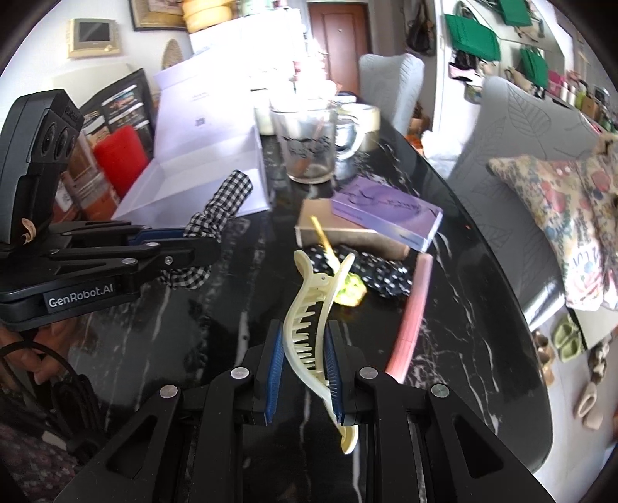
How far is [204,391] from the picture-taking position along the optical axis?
0.070 metres

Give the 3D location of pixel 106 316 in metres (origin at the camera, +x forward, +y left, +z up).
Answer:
(0.211, 0.240, -0.063)

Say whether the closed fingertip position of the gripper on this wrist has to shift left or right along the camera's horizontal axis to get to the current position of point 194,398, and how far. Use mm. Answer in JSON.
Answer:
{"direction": "left", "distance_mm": 38}

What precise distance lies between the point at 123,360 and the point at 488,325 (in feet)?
1.142

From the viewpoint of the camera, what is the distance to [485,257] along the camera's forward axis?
0.206m

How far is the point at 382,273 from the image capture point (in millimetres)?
180

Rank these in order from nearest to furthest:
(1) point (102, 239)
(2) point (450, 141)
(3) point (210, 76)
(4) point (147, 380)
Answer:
(1) point (102, 239) < (4) point (147, 380) < (3) point (210, 76) < (2) point (450, 141)

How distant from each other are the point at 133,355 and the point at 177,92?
0.559 meters

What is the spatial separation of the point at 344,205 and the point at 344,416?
6.51 inches

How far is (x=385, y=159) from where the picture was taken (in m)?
0.359

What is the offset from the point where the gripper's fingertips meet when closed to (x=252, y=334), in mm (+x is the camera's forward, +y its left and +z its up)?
(58, 44, -21)

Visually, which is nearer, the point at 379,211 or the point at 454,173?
the point at 379,211

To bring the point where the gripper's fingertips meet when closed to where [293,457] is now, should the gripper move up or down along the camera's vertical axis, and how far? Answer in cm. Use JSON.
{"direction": "down", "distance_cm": 9.2}

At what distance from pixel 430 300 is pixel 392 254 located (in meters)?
0.054

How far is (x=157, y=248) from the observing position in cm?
11.2

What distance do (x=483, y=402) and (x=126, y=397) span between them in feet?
0.995

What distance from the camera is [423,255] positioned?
0.661 feet

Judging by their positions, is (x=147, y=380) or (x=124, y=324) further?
(x=124, y=324)

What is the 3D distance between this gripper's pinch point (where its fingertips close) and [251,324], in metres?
0.079

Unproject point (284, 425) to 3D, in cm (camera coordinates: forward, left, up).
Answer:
(13.7, 1.4, -11.1)

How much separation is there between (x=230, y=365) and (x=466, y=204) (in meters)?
0.510

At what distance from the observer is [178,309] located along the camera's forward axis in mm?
210

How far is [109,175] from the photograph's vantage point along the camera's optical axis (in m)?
0.309

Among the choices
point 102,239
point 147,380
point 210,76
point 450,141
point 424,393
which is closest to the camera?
point 424,393

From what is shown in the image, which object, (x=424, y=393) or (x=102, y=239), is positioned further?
(x=102, y=239)

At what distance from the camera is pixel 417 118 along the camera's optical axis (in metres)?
1.741

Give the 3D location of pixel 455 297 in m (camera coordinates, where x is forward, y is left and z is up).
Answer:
(0.183, -0.137, -0.030)
